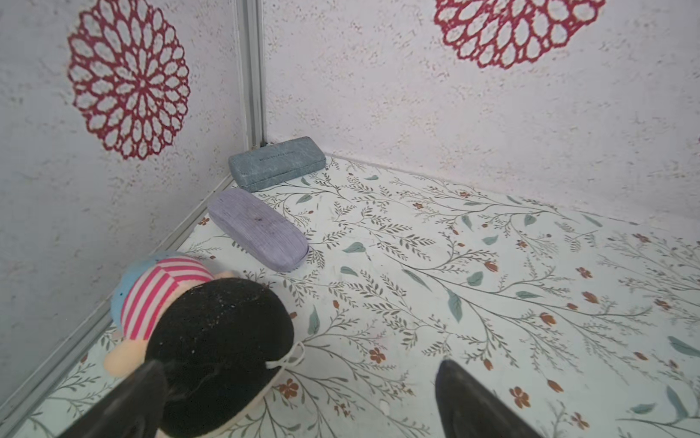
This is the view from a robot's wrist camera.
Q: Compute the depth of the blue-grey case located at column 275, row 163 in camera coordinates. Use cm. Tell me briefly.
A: 46 cm from the camera.
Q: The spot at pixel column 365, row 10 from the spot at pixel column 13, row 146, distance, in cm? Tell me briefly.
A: ~45 cm
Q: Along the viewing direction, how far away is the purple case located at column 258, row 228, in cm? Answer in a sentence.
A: It's roughly 34 cm from the lens.
